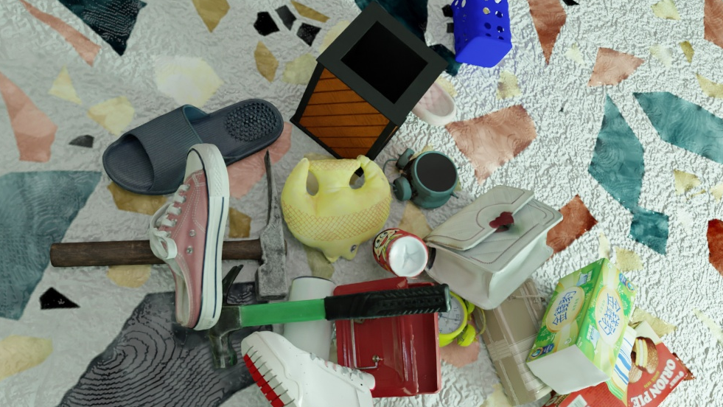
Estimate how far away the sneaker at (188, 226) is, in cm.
84.6
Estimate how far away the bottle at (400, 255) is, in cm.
96.3
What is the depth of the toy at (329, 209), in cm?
98.1
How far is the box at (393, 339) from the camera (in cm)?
92.2
